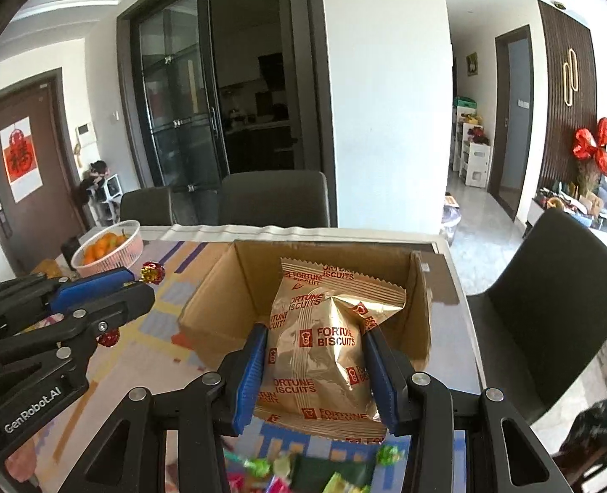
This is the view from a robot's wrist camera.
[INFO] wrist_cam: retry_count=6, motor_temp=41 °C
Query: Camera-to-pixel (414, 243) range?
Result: 568 mm
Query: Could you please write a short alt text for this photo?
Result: Robotic grippers hold a shiny packet over a table in a home with chairs and a doorway in the background.
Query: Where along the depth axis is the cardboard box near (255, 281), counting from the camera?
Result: 368 mm
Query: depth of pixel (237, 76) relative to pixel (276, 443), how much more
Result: 2804 mm
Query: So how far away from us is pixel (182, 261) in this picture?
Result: 604 mm
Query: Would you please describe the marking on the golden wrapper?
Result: It has the words "Fortune Biscuits" printed repeatedly in red, along with small red emblems.
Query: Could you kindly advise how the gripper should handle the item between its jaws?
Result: Gently, to avoid crushing the contents.
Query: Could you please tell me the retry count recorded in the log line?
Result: 6 retries
